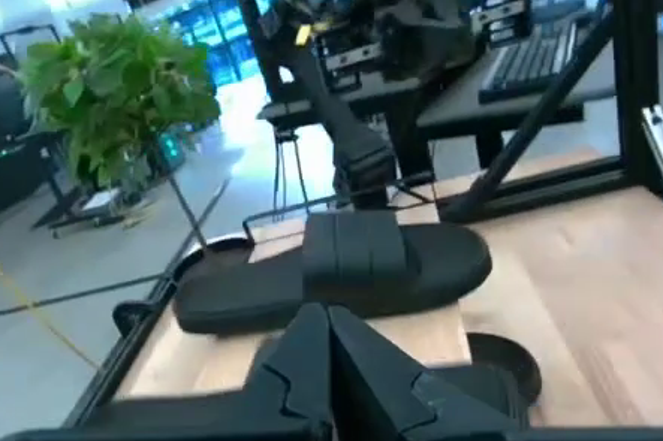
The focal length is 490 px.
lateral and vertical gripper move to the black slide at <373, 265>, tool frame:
right by 5.4 centimetres, down by 8.1 centimetres
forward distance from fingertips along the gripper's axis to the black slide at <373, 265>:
22.3 centimetres
